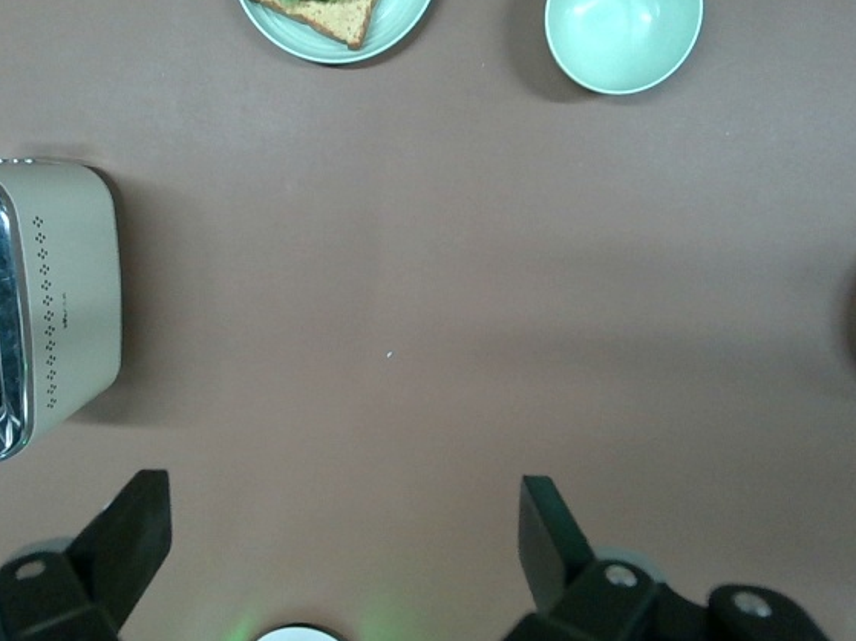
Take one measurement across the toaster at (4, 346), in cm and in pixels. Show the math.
True size ≈ 24.9 cm
Opposite edges: (4, 159), (4, 458)
Size in the image = 458 - 159 = 299 px
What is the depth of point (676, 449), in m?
0.641
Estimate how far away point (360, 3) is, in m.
0.549
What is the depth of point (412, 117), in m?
0.590
